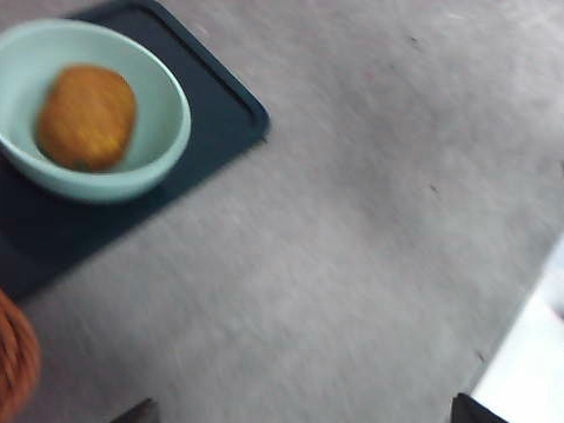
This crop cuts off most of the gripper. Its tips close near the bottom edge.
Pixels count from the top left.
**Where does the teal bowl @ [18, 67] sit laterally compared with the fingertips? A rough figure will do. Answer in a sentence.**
The lateral shift required before the jaws line up with the teal bowl is 18 cm left.

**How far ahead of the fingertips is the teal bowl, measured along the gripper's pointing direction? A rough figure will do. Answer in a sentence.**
The remaining forward travel before the fingers are even with the teal bowl is 26 cm.

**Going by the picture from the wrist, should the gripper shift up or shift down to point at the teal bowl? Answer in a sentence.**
To be aimed dead at the teal bowl, I should move in my camera view up.

